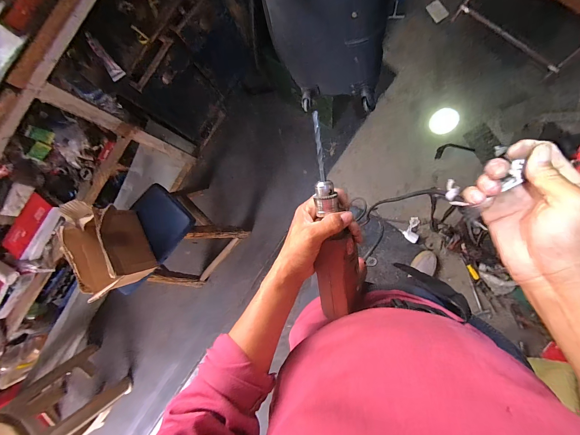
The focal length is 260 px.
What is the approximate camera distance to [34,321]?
3.745 feet

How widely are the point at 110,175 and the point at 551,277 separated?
114.6cm

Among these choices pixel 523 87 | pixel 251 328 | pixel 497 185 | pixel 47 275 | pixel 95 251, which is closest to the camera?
pixel 497 185

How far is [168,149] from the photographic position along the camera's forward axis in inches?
41.81

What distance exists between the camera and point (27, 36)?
53.6cm

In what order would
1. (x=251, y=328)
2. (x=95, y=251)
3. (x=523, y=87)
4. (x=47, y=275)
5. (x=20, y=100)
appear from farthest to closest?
1. (x=523, y=87)
2. (x=47, y=275)
3. (x=95, y=251)
4. (x=20, y=100)
5. (x=251, y=328)

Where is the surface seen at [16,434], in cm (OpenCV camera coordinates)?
(-108.6, 86.4, 105.2)

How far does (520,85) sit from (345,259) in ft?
4.153

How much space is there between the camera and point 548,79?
41.19 inches

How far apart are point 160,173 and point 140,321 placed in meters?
0.708

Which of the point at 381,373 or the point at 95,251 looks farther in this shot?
the point at 95,251

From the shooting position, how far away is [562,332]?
9.42 inches

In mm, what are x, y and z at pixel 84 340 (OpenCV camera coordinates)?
(-988, 593, 1274)

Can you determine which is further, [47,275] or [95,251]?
[47,275]

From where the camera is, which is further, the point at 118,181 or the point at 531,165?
the point at 118,181

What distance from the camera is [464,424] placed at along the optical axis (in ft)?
0.579

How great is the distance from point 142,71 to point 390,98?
37.92 inches

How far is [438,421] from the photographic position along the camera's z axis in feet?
0.590

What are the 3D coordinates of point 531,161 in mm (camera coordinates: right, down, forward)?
(227, -52, 248)

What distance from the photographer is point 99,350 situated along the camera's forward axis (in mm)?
1234

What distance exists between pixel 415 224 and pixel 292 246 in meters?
0.999

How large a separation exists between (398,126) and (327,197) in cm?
102.2

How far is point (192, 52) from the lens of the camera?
866mm
